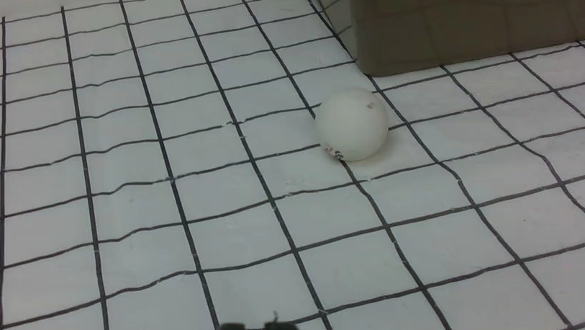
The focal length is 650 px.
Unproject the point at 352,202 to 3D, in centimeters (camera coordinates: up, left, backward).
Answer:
(-2.0, -3.2, -35.2)

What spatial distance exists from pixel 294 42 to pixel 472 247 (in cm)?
22.9

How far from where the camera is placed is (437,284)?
1.012 ft

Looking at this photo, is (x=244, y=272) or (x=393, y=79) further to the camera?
(x=393, y=79)

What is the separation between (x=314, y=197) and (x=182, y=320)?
10.4 centimetres

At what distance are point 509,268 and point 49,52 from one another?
14.43 inches

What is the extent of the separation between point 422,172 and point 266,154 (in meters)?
0.090

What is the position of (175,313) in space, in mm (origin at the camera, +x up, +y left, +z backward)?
(-69, 54, -296)

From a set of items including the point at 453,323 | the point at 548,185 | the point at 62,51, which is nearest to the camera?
the point at 453,323

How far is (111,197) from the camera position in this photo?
36.1 cm

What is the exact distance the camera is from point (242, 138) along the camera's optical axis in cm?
40.2

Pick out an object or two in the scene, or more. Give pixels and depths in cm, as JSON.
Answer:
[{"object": "box", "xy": [499, 19], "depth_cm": 42.7}, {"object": "marked ball", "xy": [351, 123], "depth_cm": 36.2}]

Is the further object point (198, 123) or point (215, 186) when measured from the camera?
point (198, 123)

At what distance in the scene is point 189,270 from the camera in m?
0.316

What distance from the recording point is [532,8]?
0.423 m

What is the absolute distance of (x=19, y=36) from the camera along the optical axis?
51.5 cm

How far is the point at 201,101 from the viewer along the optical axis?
435 mm

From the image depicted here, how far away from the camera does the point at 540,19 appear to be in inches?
17.02
